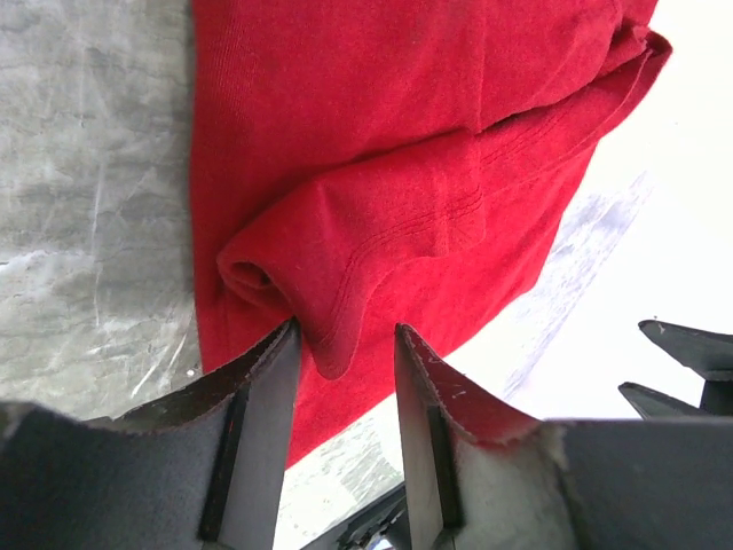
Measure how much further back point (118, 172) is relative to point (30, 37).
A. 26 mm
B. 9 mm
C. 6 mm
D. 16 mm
A. 26 mm
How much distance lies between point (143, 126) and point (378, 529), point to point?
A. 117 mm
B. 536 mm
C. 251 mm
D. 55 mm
B. 536 mm
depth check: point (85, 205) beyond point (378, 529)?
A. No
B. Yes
A. No
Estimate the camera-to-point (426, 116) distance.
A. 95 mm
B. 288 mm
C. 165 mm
C. 165 mm
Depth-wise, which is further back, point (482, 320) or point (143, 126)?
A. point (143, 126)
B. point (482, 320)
B. point (482, 320)
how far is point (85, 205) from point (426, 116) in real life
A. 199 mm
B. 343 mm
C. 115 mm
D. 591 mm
C. 115 mm
